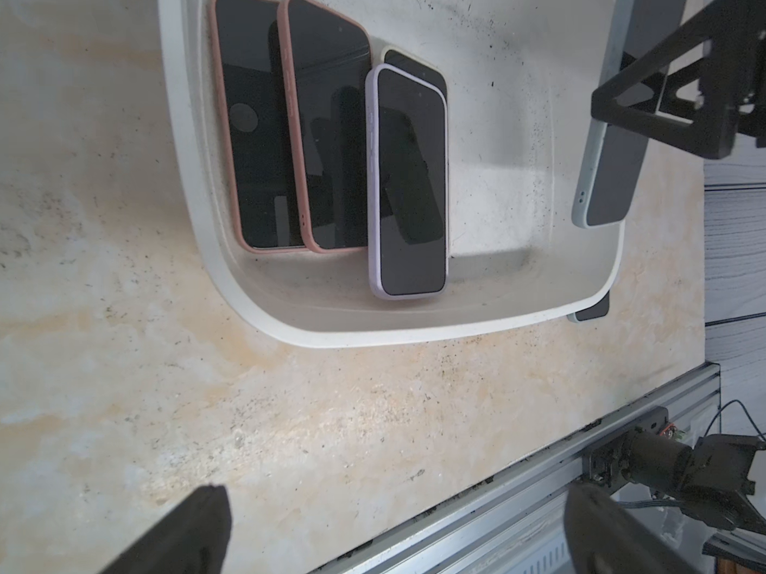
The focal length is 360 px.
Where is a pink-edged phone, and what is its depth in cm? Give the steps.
Position in the image: (245, 30)
Endpoints: (221, 123), (286, 117)
Size in the image = √((286 − 221)² + (123 − 117)²) = 65 px
Physical size ≈ 3.8 cm
Distance = focal length × physical size ÷ size in the image = 360 × 3.8 ÷ 65 = 21.0 cm
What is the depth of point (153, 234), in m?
0.213
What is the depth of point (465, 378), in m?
0.343
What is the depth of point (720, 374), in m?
0.631
